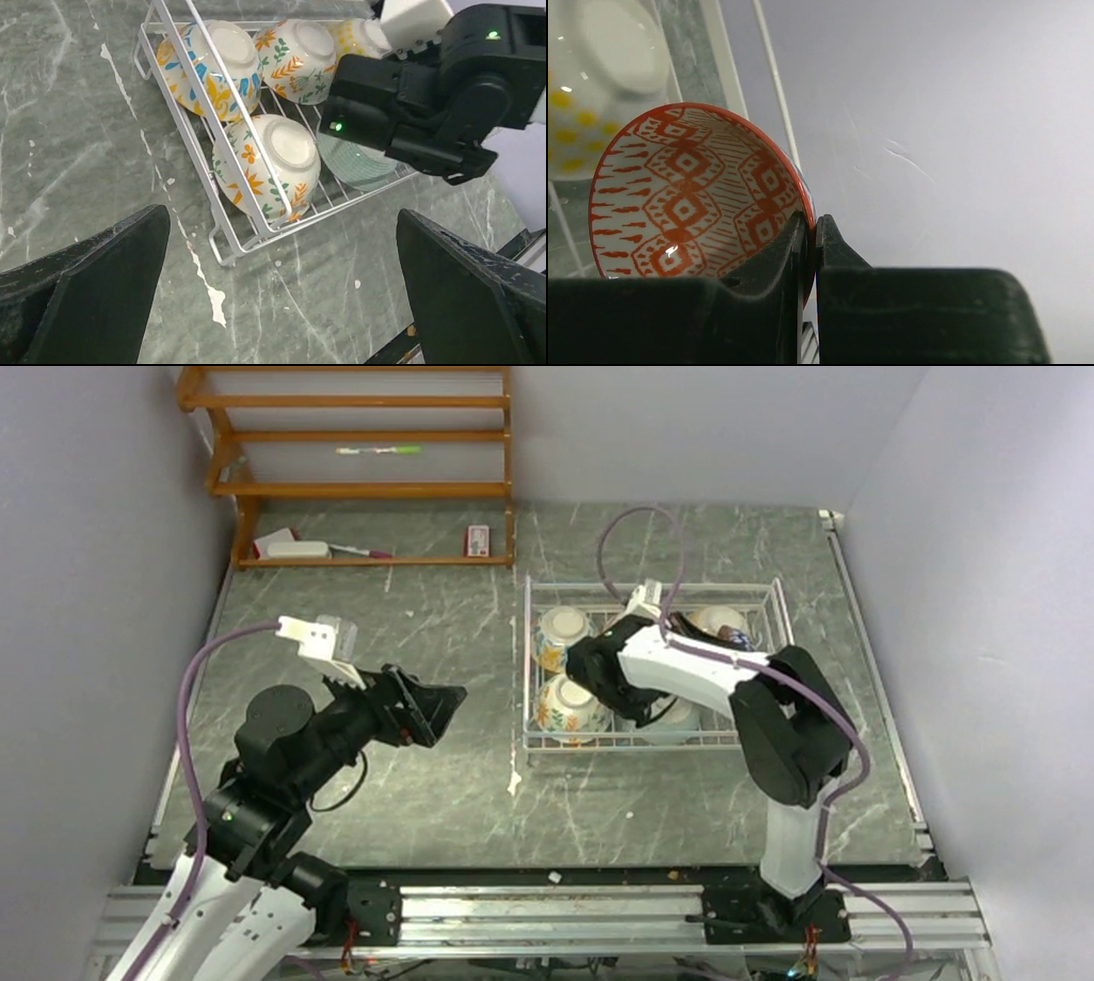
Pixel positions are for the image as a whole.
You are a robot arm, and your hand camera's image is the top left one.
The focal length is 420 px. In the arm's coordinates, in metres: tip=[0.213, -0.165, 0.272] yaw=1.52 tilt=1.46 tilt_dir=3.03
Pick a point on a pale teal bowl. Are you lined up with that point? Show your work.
Pale teal bowl: at (355, 164)
Where the gripper would land if lowered straight down: (121, 333)
Gap right in the picture ≈ 0.198 m
Gap up in the picture ≈ 0.187 m
Picture right, in the arm's axes = (cos(yaw), sin(yaw)) = (cos(1.52), sin(1.52)) = (0.051, 0.999)
Picture up, in the arm's axes = (-sin(yaw), cos(yaw)) = (-0.999, 0.051)
Move = gap right · picture right + gap up · picture up = 0.198 · (0.051, 0.999) + 0.187 · (-0.999, 0.051) = (-0.177, 0.207) m
Target = tip + move = (0.213, -0.165) + (-0.177, 0.207) = (0.036, 0.042) m
Length of the move = √((-0.177)² + 0.207²) = 0.272 m
Lined up (within 0.02 m)? 0.272 ≥ 0.02, so no
